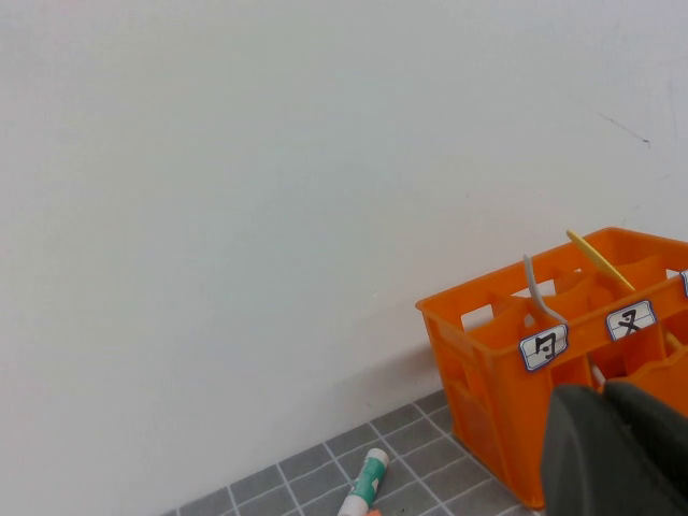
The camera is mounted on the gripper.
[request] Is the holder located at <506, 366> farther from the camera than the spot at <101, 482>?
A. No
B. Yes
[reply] A.
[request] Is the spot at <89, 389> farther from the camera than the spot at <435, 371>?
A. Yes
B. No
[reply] B.
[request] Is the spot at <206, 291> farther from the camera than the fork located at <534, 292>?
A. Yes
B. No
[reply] A.
